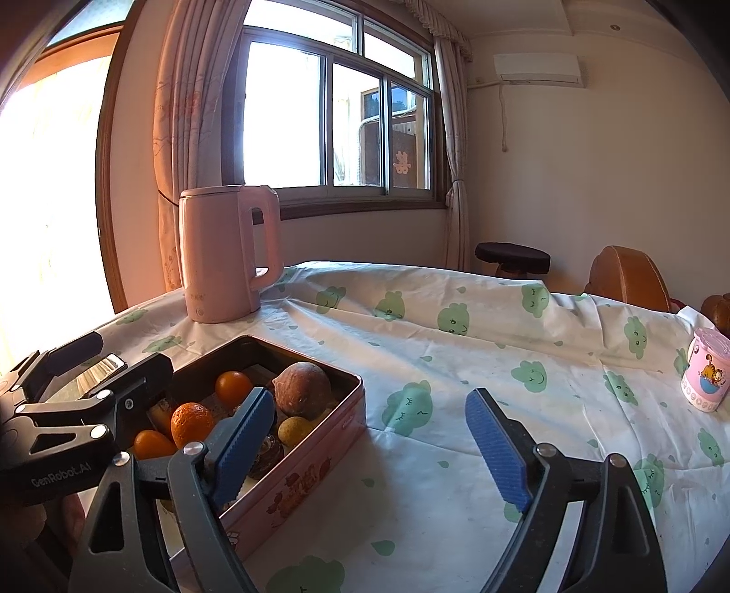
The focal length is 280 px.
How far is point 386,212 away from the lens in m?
1.719

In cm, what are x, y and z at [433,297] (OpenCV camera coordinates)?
(9.2, -2.4, 38.6)

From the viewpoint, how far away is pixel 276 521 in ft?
0.423

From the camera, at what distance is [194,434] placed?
0.152m

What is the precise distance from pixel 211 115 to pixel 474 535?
48.62 inches

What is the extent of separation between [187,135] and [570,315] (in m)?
1.165

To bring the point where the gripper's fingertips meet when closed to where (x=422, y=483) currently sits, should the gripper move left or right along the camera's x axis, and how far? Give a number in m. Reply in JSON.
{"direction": "right", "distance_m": 0.036}

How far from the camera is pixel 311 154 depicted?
1.316 metres

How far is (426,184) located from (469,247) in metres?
0.719

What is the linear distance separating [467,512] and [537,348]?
9.64 inches

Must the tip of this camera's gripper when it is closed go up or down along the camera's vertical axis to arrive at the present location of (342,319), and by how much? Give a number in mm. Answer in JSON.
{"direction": "up", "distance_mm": 29}

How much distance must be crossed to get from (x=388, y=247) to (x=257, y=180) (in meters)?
0.960

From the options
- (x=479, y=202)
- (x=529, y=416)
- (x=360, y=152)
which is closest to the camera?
(x=529, y=416)

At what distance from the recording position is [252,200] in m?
0.369

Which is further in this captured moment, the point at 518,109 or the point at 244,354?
the point at 518,109

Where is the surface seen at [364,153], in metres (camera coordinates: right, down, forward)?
(-0.025, -1.040, 1.599)

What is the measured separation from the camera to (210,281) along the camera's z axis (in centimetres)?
38.4

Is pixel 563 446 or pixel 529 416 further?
pixel 529 416

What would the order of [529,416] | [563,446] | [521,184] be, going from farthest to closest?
1. [521,184]
2. [529,416]
3. [563,446]

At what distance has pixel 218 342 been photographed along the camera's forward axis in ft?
1.119

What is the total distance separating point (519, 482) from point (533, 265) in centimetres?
202.3

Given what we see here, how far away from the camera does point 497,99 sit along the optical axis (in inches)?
68.47

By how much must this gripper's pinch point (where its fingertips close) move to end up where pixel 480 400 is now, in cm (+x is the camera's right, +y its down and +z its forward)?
(4.1, -0.4, -3.3)

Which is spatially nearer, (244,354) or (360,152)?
(244,354)

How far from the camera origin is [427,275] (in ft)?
1.357

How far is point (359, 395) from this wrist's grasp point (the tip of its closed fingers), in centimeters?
7.3

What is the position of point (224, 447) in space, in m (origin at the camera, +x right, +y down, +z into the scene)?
(-0.044, 0.040, 0.070)
